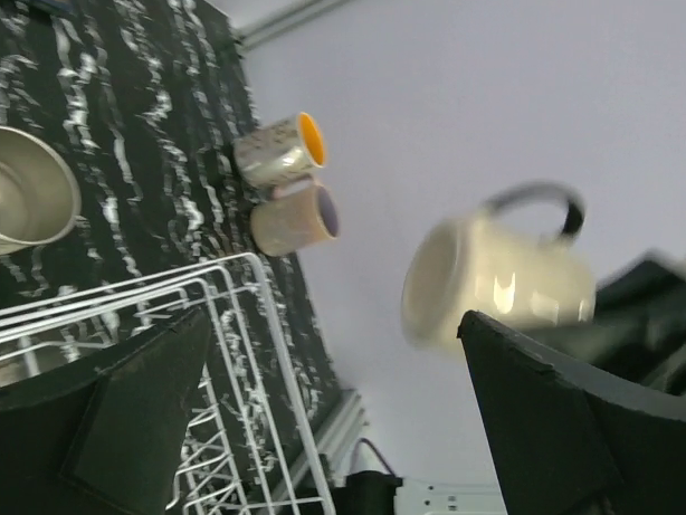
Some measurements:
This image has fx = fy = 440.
From the lavender mug at (296, 217) to the yellow-inside mug at (279, 150) it is 10.2 centimeters.
In camera coordinates, the yellow-inside mug at (279, 150) has a depth of 63.7 centimeters.
In camera coordinates, the lavender mug at (296, 217) has a depth of 63.4 centimeters.
From the camera's viewpoint, the closer of the spot at pixel (552, 379) and the spot at pixel (487, 284) is the spot at pixel (552, 379).
A string stretched from the spot at pixel (85, 477) to the spot at pixel (487, 284) would measure 20.1 centimeters.
